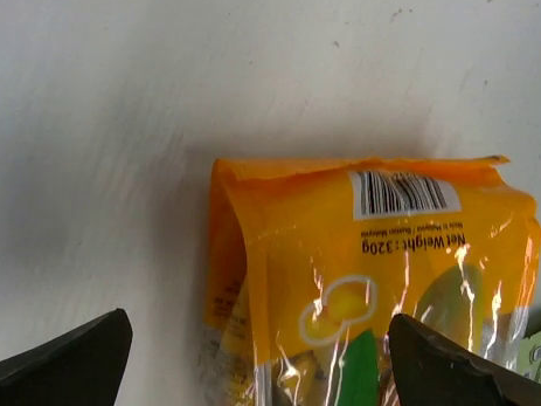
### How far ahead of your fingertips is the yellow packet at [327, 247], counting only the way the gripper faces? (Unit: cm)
3.0 centimetres

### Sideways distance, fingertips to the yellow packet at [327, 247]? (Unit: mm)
24 millimetres to the right

